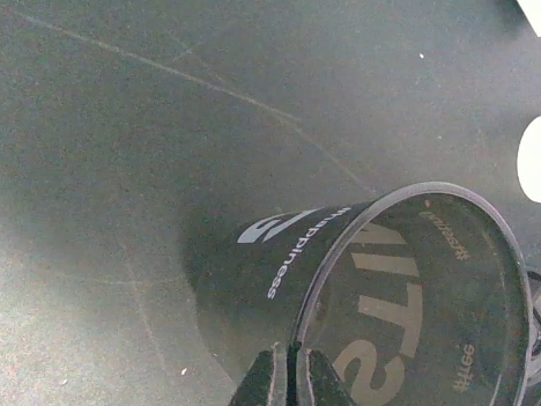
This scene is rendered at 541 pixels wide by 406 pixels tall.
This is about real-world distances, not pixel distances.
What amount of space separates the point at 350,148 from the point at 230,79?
72 mm

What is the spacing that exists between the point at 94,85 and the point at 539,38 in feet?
0.923

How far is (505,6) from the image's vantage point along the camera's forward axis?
10.92 inches

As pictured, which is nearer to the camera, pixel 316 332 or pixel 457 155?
pixel 316 332

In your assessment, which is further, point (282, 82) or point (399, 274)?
point (282, 82)

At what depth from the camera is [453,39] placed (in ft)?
0.851

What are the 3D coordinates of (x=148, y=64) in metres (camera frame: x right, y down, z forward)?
(-0.048, -0.055, 0.181)

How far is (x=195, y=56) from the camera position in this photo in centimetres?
18.9

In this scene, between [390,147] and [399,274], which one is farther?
[390,147]

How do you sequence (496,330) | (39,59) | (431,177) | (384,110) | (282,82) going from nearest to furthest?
(496,330), (39,59), (282,82), (384,110), (431,177)

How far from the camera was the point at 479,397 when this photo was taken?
0.138 m

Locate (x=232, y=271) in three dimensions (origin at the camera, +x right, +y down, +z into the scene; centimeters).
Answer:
(-1.2, 2.1, 14.2)

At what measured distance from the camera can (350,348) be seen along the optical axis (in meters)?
0.174

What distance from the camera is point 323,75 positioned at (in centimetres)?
21.9

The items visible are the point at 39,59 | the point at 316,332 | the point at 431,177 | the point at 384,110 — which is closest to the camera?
the point at 39,59

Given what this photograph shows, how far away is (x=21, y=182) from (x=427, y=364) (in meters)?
0.157

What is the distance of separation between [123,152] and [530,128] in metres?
0.260

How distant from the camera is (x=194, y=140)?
0.192 m

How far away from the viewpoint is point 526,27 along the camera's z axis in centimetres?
28.9

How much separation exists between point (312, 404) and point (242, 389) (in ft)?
0.040

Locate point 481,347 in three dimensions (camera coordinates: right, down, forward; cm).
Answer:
(6.8, 4.7, 14.3)

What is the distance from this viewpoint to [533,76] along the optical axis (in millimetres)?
298
